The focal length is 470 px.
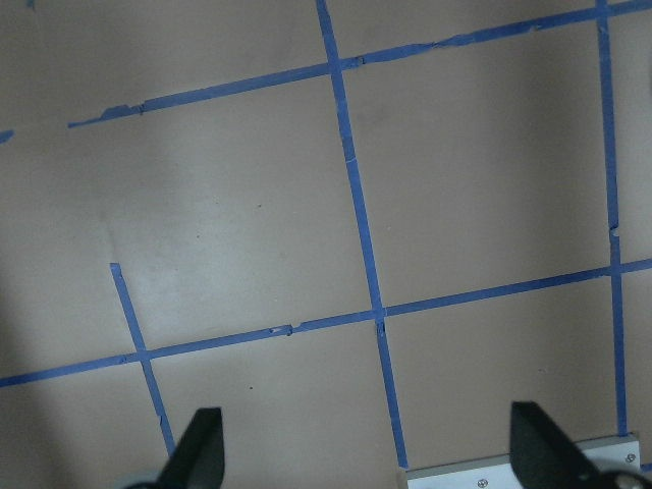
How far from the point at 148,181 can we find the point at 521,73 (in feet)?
1.174

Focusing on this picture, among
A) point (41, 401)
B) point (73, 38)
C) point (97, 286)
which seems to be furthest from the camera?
point (41, 401)

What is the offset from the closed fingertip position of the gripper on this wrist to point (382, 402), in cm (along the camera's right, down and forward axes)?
(4.6, 11.2, 34.7)

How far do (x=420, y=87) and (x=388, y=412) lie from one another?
33.4 centimetres

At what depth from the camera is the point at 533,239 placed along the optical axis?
1.522 ft

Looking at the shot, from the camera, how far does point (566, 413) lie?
51.1 centimetres

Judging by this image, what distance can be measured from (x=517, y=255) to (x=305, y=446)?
0.304 metres

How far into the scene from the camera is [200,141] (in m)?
0.441

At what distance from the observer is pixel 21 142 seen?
44.1 cm

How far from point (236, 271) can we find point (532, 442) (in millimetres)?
373

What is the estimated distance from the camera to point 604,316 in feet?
1.586

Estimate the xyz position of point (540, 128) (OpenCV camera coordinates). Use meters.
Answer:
(0.196, -0.107, 0.438)

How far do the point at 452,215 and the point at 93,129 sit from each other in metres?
0.347

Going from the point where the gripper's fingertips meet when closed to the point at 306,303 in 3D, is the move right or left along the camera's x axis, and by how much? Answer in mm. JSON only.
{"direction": "left", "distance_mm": 34}

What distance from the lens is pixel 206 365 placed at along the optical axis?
49.6cm

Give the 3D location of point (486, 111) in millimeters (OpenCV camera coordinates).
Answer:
(145, -122, 434)

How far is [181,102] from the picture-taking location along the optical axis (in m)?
0.432

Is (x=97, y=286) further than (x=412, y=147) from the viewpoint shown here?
Yes

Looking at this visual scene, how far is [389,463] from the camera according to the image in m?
0.526

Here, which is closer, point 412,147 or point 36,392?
point 412,147

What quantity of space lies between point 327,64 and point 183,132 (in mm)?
146

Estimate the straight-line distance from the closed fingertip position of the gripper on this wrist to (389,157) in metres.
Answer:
0.320

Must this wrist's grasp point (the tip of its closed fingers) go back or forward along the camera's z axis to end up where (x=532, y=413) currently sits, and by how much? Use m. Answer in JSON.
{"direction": "back", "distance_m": 0.026}

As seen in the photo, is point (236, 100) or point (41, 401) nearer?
point (236, 100)

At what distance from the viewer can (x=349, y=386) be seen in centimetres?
50.3

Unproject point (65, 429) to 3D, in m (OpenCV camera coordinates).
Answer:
(-0.286, 0.202, 0.515)

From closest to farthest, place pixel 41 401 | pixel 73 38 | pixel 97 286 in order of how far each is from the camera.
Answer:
pixel 73 38 < pixel 97 286 < pixel 41 401
